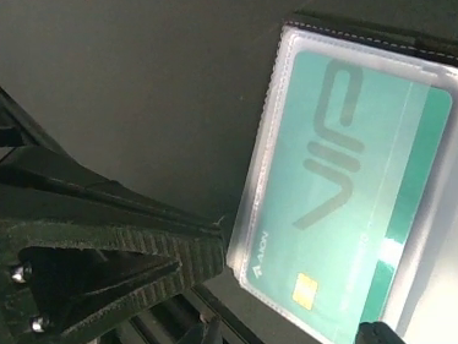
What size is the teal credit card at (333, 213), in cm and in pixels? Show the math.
Physical size ≈ 8.5 cm
Opposite edges: (302, 322), (376, 70)
Size in the image = √((376 − 302)² + (322 − 70)²) = 263 px
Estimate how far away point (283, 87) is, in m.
0.159
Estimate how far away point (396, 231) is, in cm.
13.5
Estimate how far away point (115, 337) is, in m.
0.296
